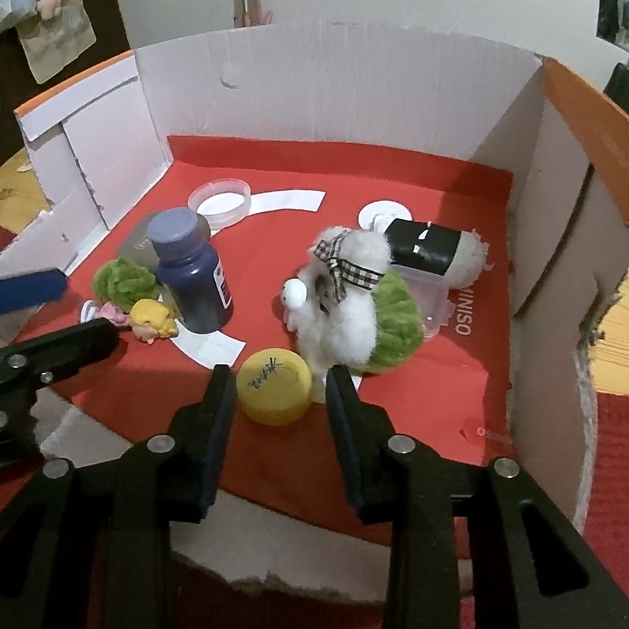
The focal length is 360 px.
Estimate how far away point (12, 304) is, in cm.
14.5
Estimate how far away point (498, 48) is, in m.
0.13
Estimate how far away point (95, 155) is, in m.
0.21
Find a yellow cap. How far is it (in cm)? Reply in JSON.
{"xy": [275, 387], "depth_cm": 13.1}
